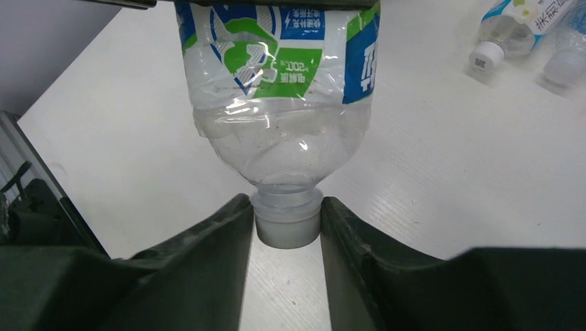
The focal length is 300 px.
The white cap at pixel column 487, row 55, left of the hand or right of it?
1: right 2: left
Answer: 1
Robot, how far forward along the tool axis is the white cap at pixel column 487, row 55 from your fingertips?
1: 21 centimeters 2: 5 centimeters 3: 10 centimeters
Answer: 1
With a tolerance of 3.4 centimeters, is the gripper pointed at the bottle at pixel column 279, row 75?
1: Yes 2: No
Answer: 2
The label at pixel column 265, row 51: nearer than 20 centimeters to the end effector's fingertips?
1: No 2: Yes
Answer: 2
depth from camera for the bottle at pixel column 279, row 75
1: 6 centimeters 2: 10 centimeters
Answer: 2
